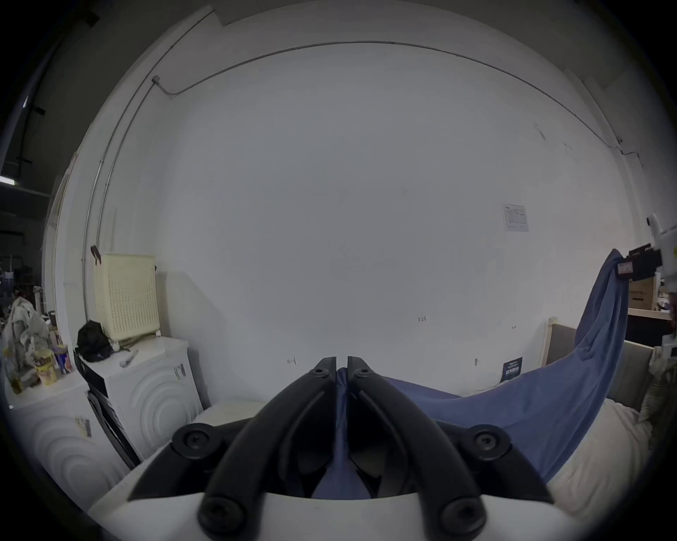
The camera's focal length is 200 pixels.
### what is distance of the spot at pixel (214, 142) to the camera
Tell me briefly.
It's about 98.0 cm away.

### Tell me if the spot at pixel (425, 168) is nearer to the camera than 48 cm. (yes/no)
no

### Guess how far the spot at pixel (500, 244) is from the lens. Tell me briefly.
Close to 86.2 cm.

### How far is it from the spot at pixel (214, 142) over to the spot at pixel (425, 168)? Tell me briefly.
Estimated: 131.4 cm.

### The spot at pixel (360, 184) is how far from the camera? Tell me briefly.
I'd say 91.0 cm.

